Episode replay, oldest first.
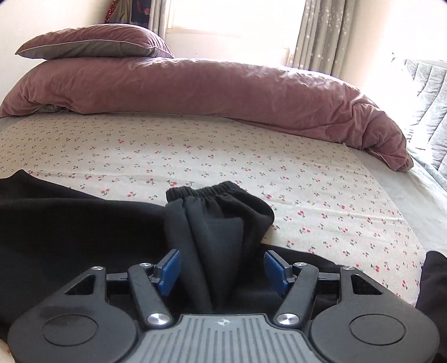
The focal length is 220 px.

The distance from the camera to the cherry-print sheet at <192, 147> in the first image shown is 47.1 cm.
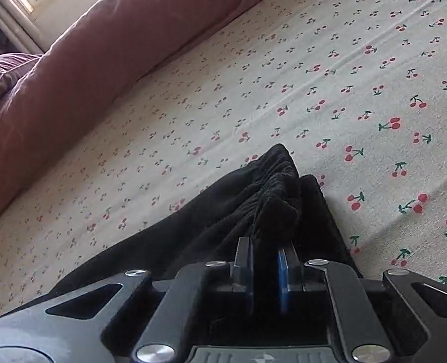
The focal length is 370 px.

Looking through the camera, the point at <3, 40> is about 208.4 cm away.
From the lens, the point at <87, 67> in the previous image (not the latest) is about 54.1 cm away.
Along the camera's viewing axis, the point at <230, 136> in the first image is 56.0 cm out.
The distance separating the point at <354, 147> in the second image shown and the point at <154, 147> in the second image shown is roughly 27.3 cm.
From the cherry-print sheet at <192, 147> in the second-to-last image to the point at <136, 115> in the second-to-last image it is 27.1 cm.
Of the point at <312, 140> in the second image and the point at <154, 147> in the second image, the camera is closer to the point at <312, 140> in the second image.
